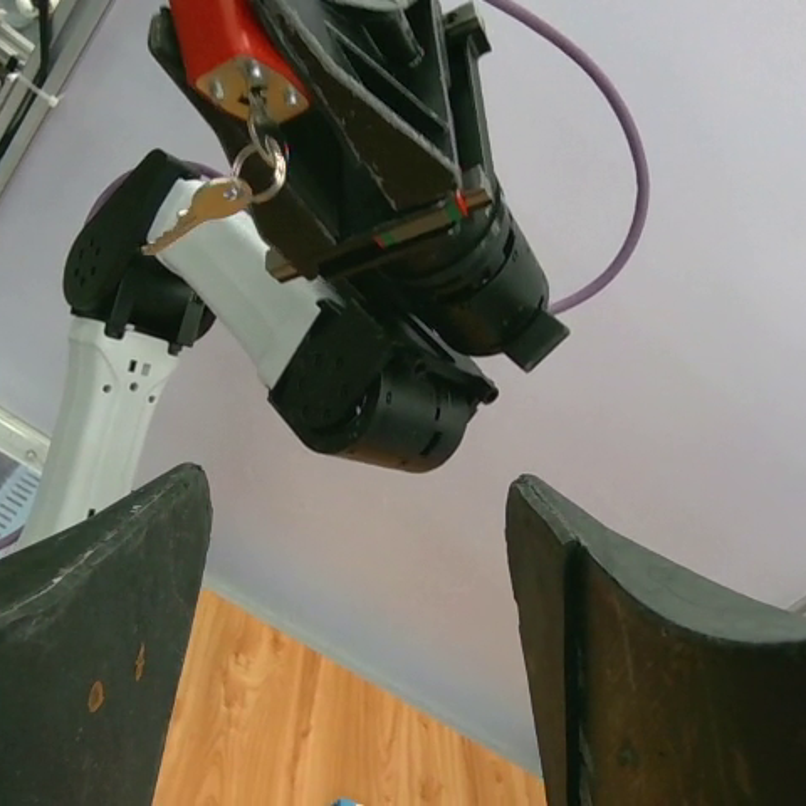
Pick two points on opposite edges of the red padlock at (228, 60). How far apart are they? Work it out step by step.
True span ≈ 2.0 cm
Edges: (191, 85), (268, 36)
Apparent span = √((268 - 191)² + (85 - 36)²) = 91 px
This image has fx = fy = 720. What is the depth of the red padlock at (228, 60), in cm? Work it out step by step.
Depth = focal length · true span / apparent span = 720 · 2.0 / 91 = 15.8 cm
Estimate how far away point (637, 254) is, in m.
0.696
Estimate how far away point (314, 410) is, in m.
0.317
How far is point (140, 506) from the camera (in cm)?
11.8
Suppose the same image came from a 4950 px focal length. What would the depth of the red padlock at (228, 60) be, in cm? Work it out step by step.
Depth = focal length · true span / apparent span = 4950 · 2.0 / 91 = 108.8 cm
